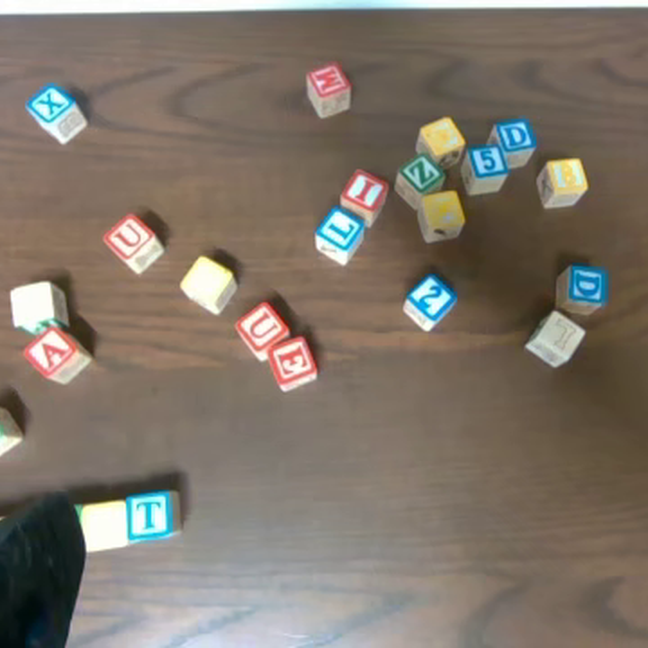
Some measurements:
distance from fingertips to the blue-edged cube at pixel column 429, row 305 (cm): 37.1
fingertip-to-blue-faced cube at pixel column 341, row 231 distance (cm): 39.2
